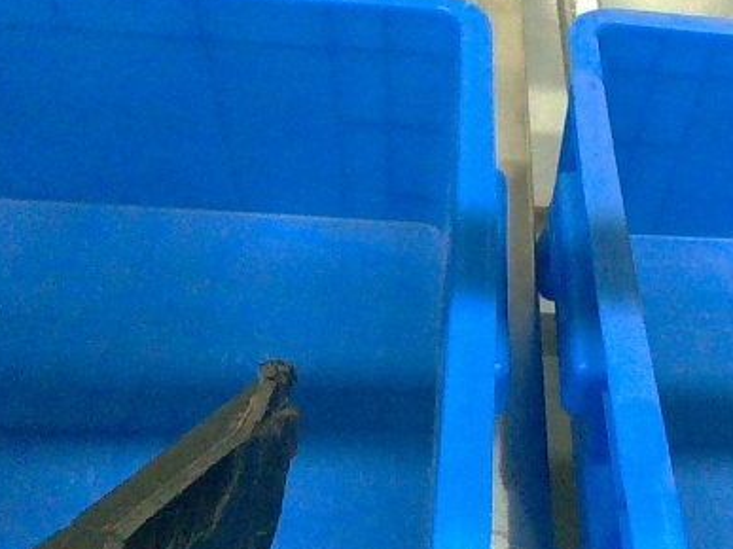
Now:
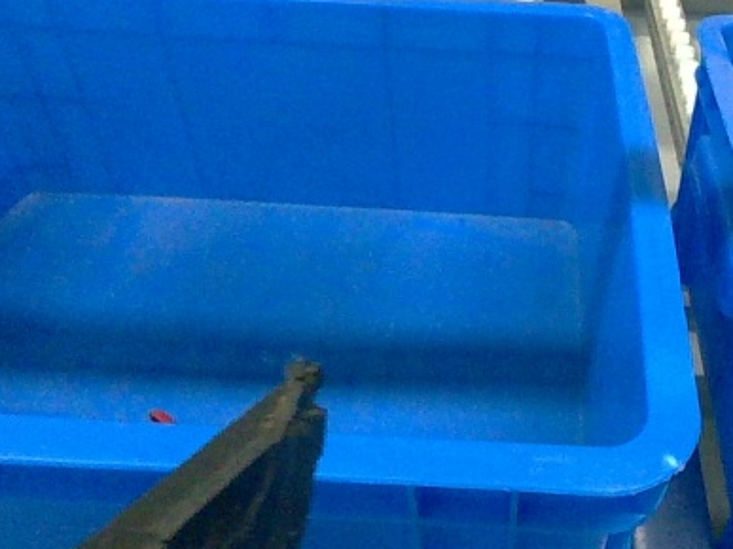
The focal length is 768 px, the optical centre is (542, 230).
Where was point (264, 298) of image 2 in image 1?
[74, 326]
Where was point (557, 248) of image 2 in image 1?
[420, 259]
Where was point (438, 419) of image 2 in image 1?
hidden
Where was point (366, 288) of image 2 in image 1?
[197, 312]
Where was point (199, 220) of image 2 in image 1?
[1, 225]
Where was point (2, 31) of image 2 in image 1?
out of view
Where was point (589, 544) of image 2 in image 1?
out of view
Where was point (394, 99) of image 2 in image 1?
[221, 95]
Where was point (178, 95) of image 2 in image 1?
out of view
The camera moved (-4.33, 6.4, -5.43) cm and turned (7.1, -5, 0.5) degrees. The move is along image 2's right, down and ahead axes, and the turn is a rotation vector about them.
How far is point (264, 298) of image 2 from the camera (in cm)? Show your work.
In image 1: (74, 326)
Lens distortion: small
With the camera's turn undone = (74, 326) rotated by (-7.1, 5, -0.5) degrees = (153, 421)
Disparity in y = 421 - 298 = 123 px
Pixels from centre = 421 - 230 = 191 px
Depth = (focal length · move down - pixels from centre · move ahead) / disparity = (768 · 6.4 - 191 · (-5.43)) / 123 = (4915.2 - (-1037.13)) / 123 = 5952.33 / 123 = 48.4 cm
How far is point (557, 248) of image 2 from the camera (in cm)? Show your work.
In image 1: (420, 259)
Lens distortion: small
With the camera's turn undone = (420, 259) rotated by (-7.1, 5, -0.5) degrees = (488, 355)
Disparity in y = 355 - 248 = 107 px
Pixels from centre = 355 - 230 = 125 px
Depth = (focal length · move down - pixels from centre · move ahead) / disparity = (768 · 6.4 - 125 · (-5.43)) / 107 = (4915.2 - (-678.75)) / 107 = 5593.95 / 107 = 52.3 cm
